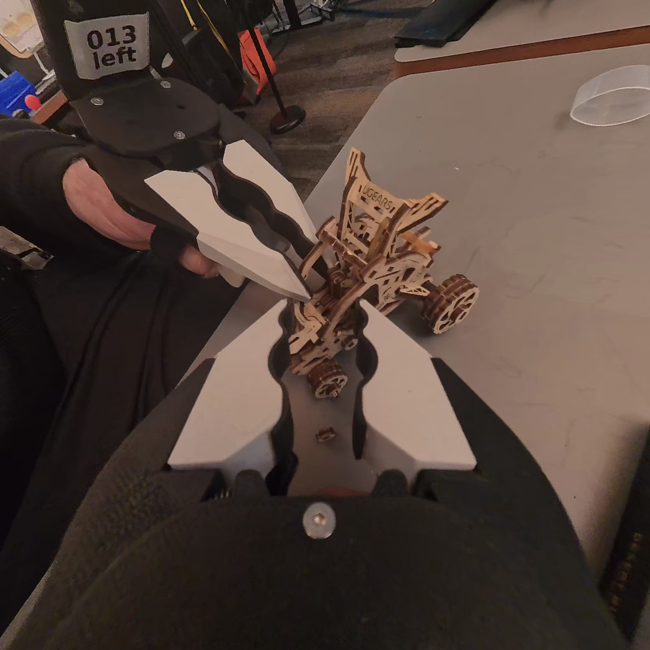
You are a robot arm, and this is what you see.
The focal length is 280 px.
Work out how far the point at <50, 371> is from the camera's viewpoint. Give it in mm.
248 mm
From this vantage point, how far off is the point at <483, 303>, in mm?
163 mm
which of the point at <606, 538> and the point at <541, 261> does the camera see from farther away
the point at <541, 261>
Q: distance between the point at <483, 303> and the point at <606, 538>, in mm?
111 mm
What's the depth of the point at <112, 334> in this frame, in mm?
263 mm
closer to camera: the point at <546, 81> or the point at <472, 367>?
the point at <472, 367>
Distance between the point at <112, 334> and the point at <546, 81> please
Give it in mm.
432 mm
